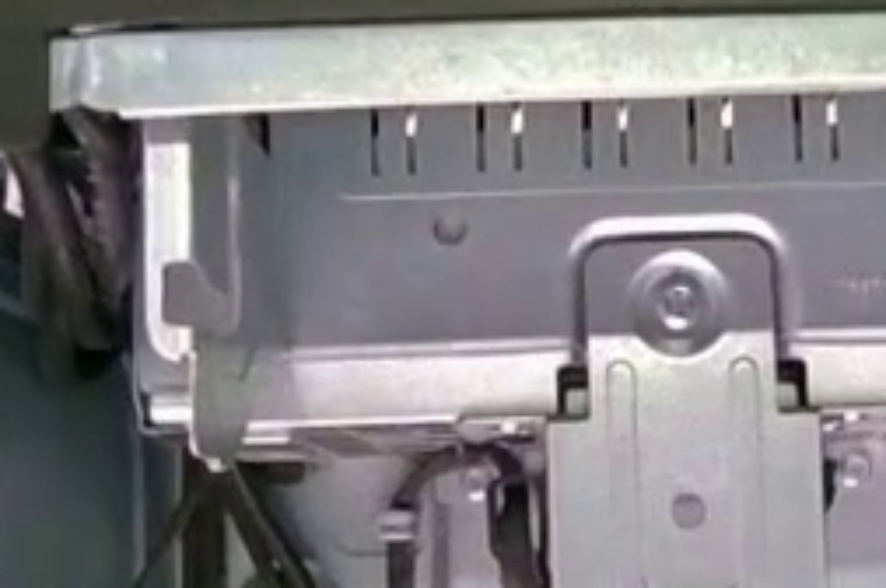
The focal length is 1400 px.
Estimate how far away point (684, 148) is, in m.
0.250
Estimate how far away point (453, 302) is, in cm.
24.8
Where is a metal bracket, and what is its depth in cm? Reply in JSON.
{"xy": [684, 477], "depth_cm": 24.7}
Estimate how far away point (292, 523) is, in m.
0.344
